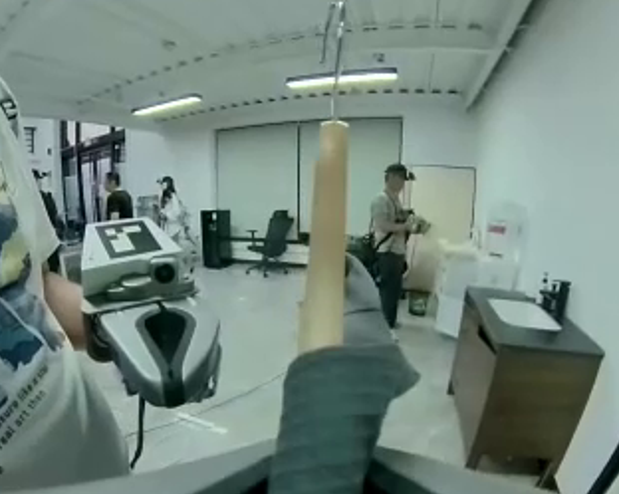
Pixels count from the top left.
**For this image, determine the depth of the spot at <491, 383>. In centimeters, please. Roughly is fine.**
about 98 cm

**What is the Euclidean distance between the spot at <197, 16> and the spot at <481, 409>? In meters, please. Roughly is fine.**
about 3.55 m

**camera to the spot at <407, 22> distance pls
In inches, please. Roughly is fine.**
about 94 in

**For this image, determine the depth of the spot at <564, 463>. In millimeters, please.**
about 852 mm

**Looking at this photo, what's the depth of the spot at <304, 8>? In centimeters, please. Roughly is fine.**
about 232 cm

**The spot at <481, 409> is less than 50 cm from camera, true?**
no

